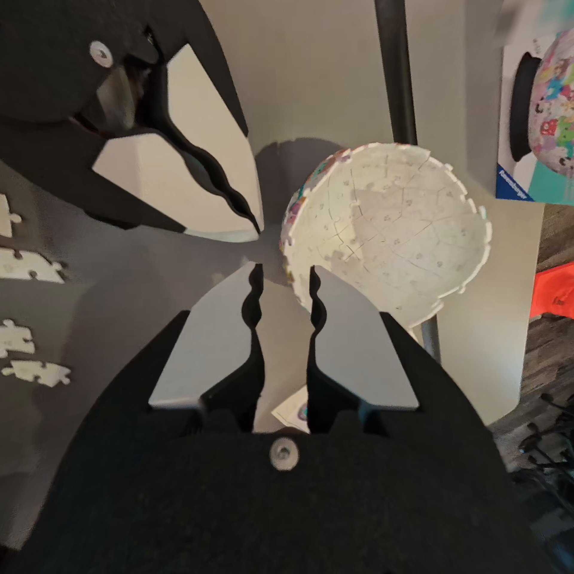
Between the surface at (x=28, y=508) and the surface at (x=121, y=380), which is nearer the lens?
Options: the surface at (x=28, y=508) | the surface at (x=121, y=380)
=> the surface at (x=121, y=380)
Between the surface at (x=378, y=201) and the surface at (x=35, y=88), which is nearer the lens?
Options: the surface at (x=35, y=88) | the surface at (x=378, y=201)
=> the surface at (x=35, y=88)
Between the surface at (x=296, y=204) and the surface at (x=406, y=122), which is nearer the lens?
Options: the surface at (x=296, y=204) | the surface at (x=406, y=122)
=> the surface at (x=296, y=204)
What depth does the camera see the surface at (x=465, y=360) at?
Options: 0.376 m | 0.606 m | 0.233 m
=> 0.376 m
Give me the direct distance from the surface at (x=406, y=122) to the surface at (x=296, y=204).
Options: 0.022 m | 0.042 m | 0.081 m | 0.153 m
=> 0.153 m
